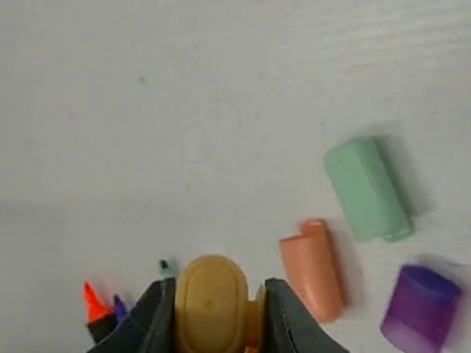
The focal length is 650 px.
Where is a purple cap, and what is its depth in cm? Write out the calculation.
Location: (422, 304)
Edge pixels: (406, 352), (436, 271)
Size in the image = √((436 - 406)² + (352 - 271)²) = 86 px
Physical size ≈ 3.5 cm
Distance from the camera = focal length · physical size / size in the image = 650 · 3.5 / 86 = 26.5 cm
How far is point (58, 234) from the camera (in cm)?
48.5
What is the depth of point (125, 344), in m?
0.098
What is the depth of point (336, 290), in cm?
28.4
